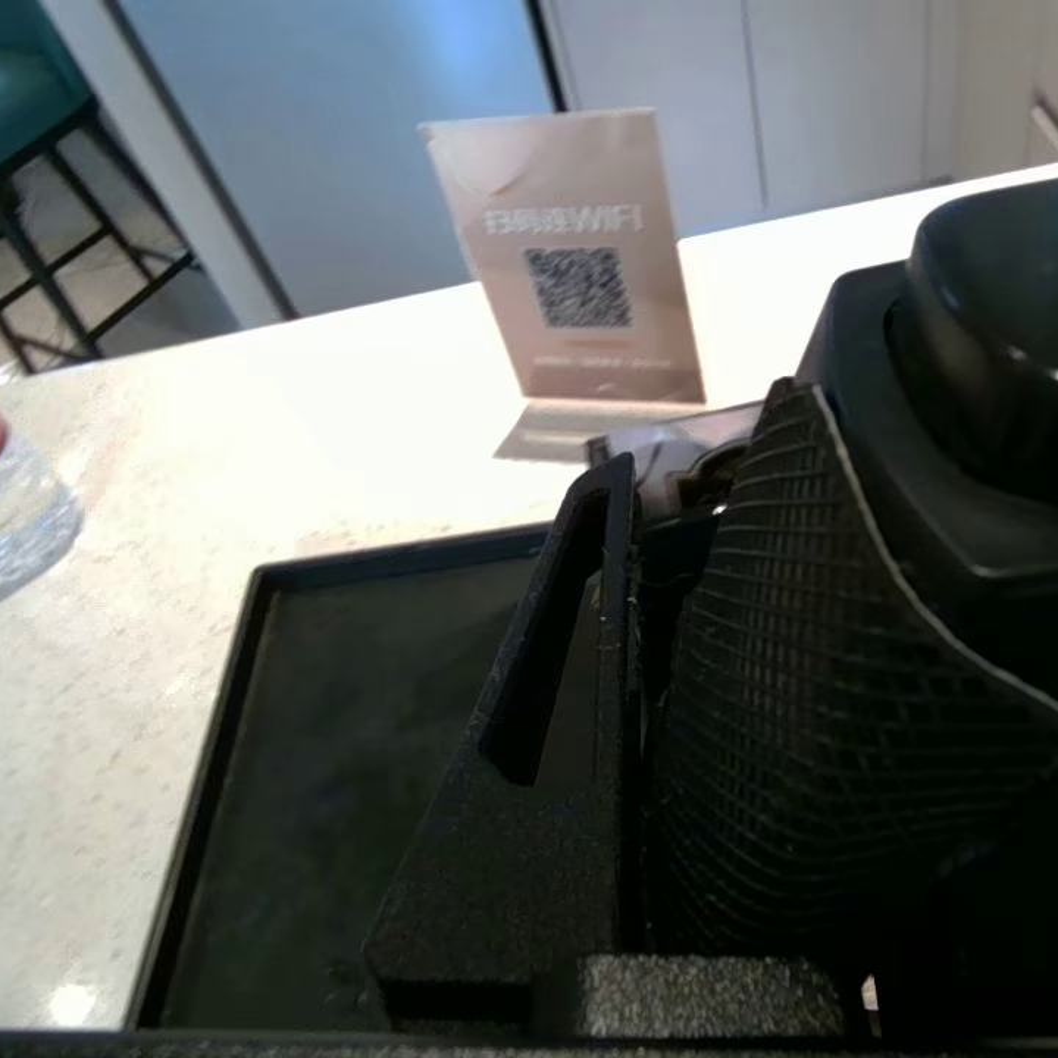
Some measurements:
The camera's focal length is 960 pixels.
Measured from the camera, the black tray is 43 cm away.
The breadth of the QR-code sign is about 4 cm.
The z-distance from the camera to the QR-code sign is 43 cm.
